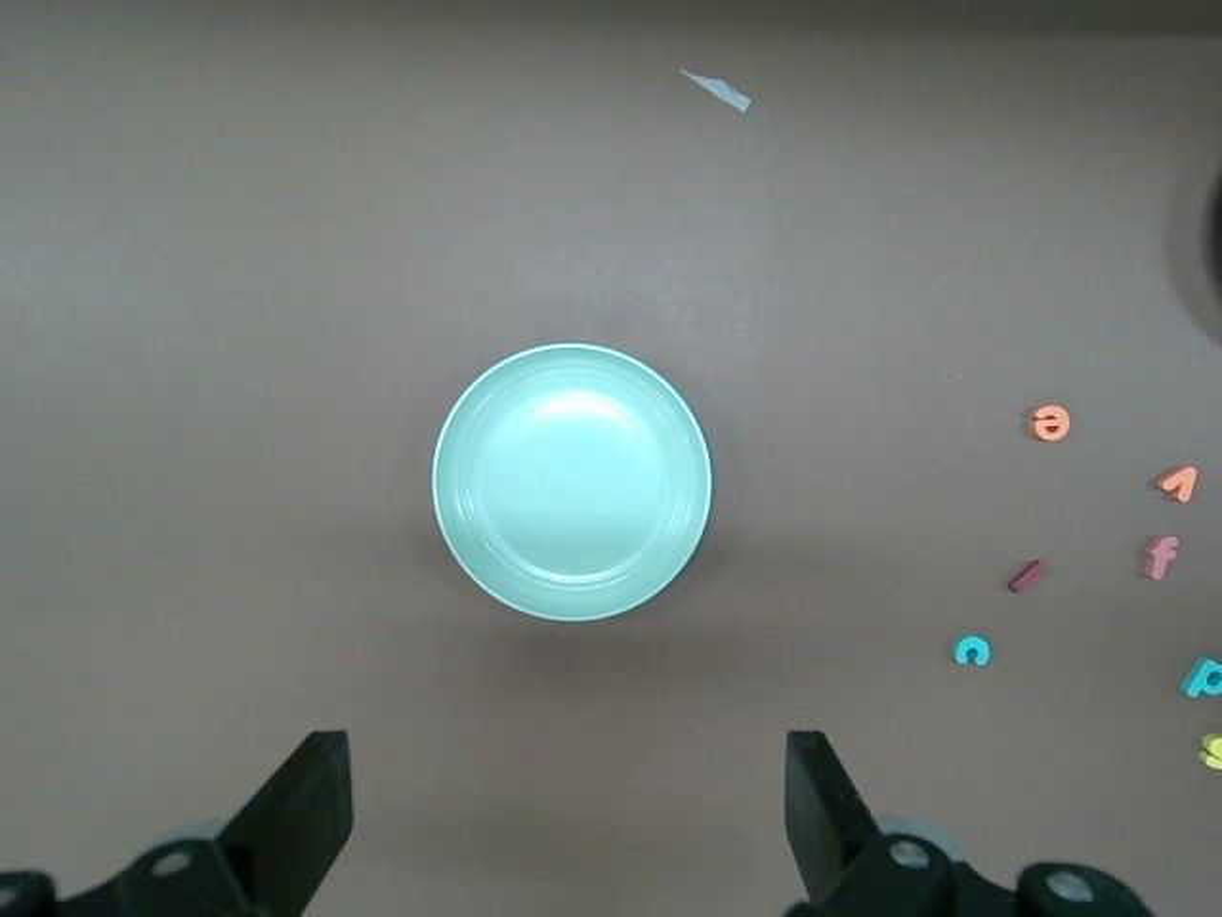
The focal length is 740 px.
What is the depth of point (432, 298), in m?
0.54
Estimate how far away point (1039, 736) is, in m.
0.56
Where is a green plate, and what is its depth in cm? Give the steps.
Pixel: (569, 463)
Opposite edges: (434, 482), (711, 482)
Size in pixels = 711 - 434 = 277 px
True size: about 19.6 cm
Depth = focal length * true size / size in pixels = 740 * 19.6 / 277 = 52.4 cm
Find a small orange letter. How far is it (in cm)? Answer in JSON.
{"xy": [1051, 421], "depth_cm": 53.0}
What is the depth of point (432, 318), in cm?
53.9
